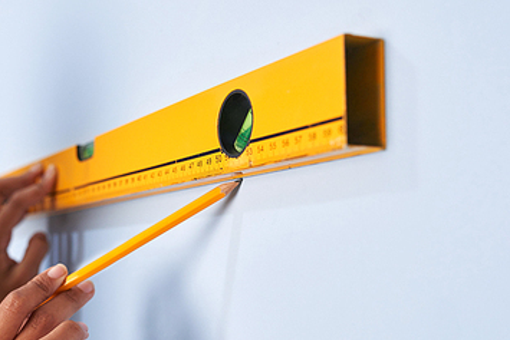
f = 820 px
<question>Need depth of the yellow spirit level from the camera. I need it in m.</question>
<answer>0.634</answer>
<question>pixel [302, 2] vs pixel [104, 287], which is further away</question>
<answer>pixel [104, 287]</answer>
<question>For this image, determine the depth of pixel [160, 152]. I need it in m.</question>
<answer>0.702</answer>
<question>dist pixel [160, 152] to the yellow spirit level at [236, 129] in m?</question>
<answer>0.091</answer>
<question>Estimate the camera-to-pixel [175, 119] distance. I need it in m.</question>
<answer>0.687</answer>
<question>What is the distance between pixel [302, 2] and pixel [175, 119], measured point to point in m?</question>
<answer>0.143</answer>
